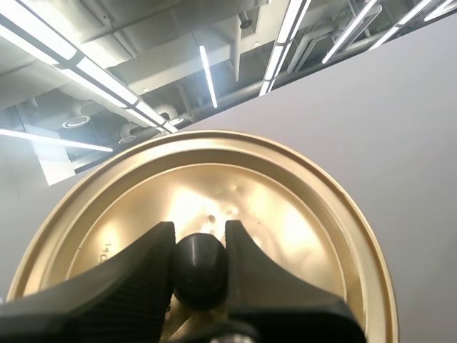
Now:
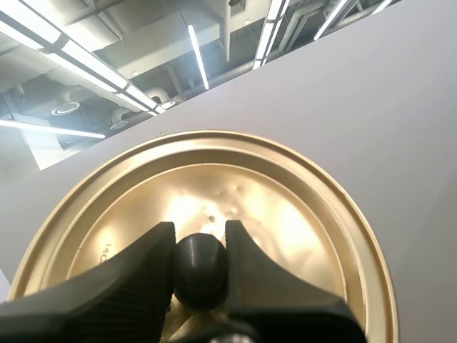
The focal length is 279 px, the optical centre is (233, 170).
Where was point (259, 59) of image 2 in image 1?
[268, 80]
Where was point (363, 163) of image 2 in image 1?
[376, 191]
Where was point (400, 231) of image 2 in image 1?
[415, 265]
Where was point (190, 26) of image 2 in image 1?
[201, 47]
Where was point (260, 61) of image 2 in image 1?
[268, 81]
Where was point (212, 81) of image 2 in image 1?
[220, 100]
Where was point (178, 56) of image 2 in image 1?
[189, 75]
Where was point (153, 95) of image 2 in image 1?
[162, 111]
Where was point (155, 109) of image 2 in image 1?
[163, 125]
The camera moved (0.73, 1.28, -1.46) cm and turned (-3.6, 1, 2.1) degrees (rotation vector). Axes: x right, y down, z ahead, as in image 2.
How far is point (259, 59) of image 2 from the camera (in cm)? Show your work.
In image 1: (268, 80)
Lens distortion: small
Corrected for the turn = (268, 80) rotated by (3.6, -1, -2.1) degrees = (260, 59)
Parallax in x = 260 - 259 = 1 px, too small to triangulate
Depth ≈ 416.8 cm
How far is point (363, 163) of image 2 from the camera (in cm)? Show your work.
In image 1: (376, 191)
Lens distortion: small
Corrected for the turn = (376, 191) rotated by (3.6, -1, -2.1) degrees = (370, 168)
Parallax in x = 370 - 363 = 7 px, too small to triangulate
Depth ≈ 57.2 cm
